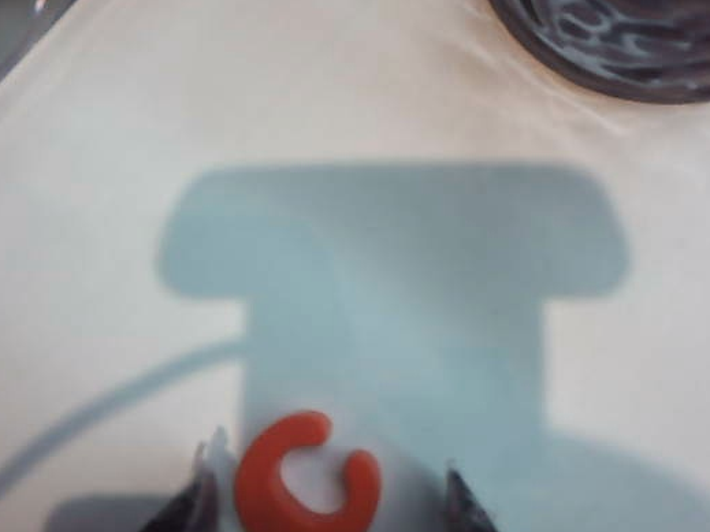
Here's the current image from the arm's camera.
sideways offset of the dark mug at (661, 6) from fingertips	45 mm right
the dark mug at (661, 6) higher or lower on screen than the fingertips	higher
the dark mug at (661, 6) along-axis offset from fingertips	26 mm
